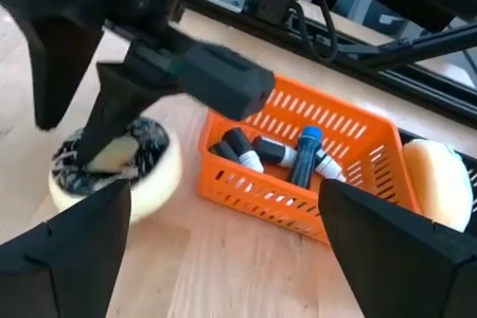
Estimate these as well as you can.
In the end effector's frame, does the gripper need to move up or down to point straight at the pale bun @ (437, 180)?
down

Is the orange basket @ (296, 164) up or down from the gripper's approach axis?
down

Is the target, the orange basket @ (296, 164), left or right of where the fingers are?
right

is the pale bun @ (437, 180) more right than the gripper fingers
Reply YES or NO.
YES

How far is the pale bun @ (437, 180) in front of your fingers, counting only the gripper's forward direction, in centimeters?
10.1 centimeters

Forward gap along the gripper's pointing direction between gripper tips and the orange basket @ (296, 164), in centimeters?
14.6 centimeters

